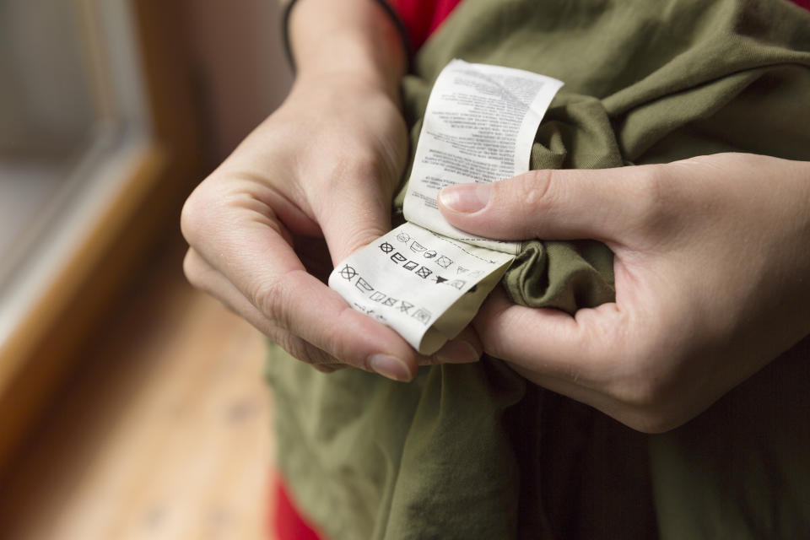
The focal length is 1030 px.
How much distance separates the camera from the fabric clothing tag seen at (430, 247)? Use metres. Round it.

0.28 metres or so.

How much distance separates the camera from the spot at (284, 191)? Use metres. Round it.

0.30 metres or so.

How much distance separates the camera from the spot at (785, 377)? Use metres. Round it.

0.28 metres or so.

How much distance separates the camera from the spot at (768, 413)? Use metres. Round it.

0.28 metres or so.

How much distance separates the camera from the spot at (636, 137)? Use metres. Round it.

0.29 metres or so.

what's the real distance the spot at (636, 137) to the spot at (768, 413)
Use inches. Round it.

It's about 3 inches.

